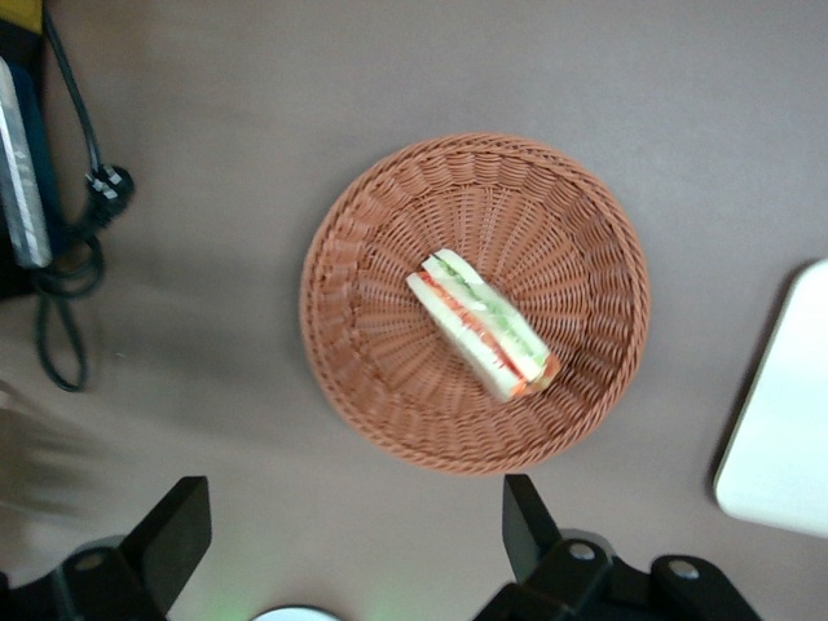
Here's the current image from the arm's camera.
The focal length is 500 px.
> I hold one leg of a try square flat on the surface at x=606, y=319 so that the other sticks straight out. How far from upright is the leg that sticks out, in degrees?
62
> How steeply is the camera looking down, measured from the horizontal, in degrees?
77
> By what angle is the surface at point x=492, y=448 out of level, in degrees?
59
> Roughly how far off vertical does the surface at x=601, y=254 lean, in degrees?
27
